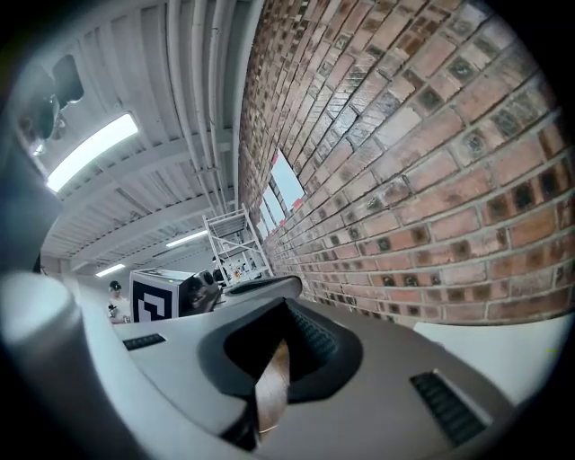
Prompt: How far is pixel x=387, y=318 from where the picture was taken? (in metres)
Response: 0.38 metres

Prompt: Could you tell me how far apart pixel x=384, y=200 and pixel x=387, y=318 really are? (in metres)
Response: 0.43 metres

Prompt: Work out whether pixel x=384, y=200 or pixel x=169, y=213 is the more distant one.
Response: pixel x=169, y=213

